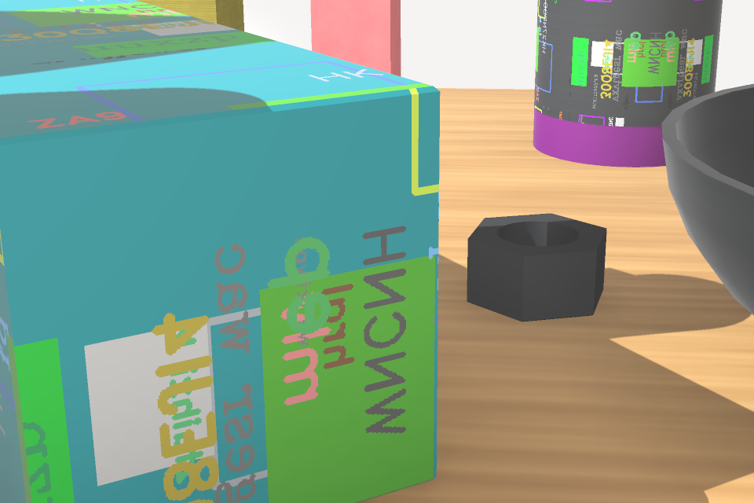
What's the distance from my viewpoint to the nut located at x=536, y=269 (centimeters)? Estimated at 28.1cm.
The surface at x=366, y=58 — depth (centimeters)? Maybe 219.1cm.
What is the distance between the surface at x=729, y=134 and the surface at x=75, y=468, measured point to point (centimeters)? My estimate is 18.7cm.
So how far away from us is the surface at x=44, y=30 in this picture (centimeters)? I'd say 25.5cm.
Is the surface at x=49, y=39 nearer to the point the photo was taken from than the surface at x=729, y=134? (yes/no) yes
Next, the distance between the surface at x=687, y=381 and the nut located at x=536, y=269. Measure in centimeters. The distance is about 4.7cm.
